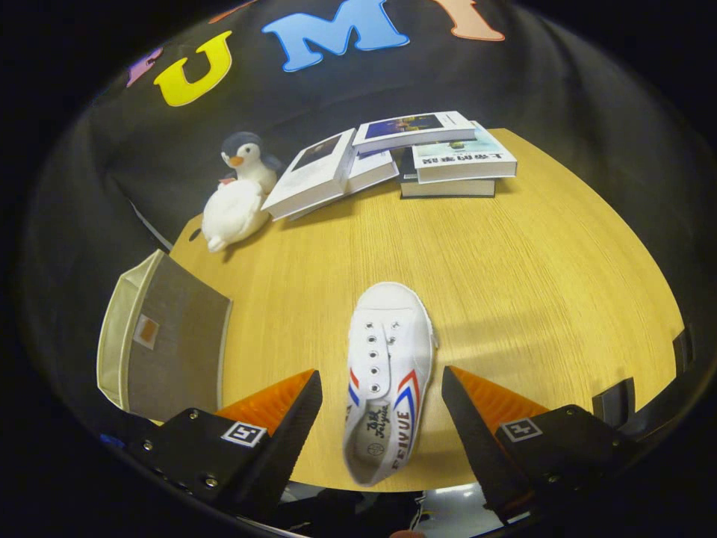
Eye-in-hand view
Is it the case that point column 559, row 255 is closer to the camera than point column 450, row 128? (Y/N)
Y
How far is point column 556, row 291 from me, looking through this camera in mm?
around 215 mm
Distance from camera: which is greater, point column 544, row 337 or point column 328, row 214?
point column 328, row 214
How far is point column 560, row 207 from me, looking through this camera in mm?
around 278 mm
In this photo, does point column 497, row 335 lie less than 100 mm from the point the shot was taken from? (Y/N)
N
